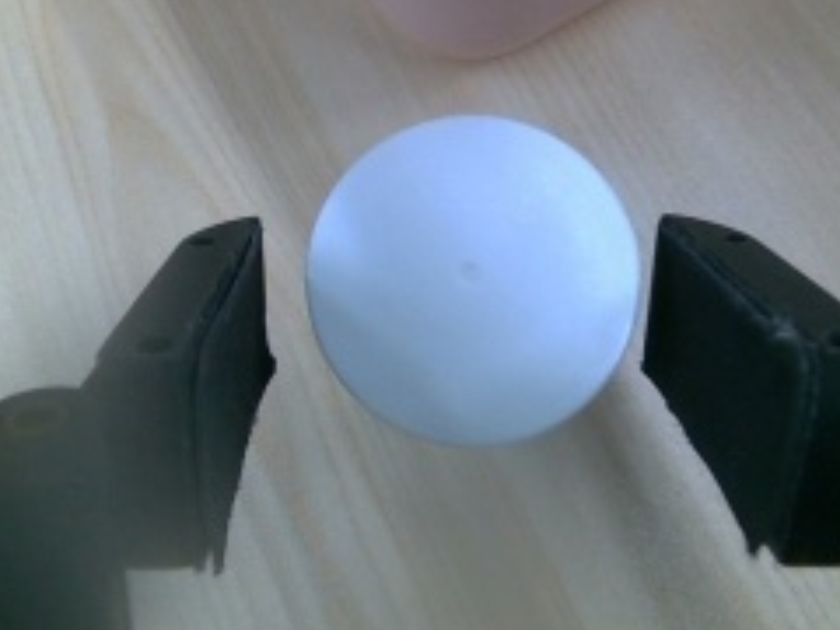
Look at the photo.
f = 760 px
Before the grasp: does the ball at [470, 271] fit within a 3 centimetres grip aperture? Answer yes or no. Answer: no
